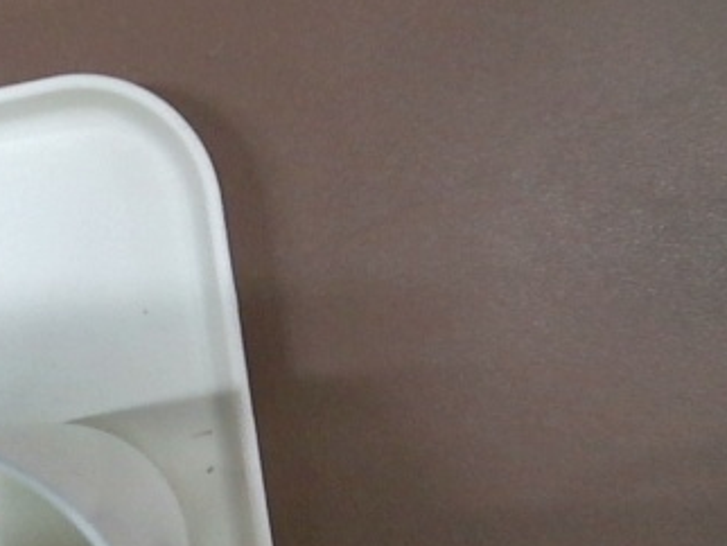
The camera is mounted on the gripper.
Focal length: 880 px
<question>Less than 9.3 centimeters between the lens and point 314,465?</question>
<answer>Nope.</answer>
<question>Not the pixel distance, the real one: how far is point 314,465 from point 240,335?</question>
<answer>3.5 centimeters.</answer>
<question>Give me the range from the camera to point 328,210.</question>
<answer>20.3 centimeters.</answer>
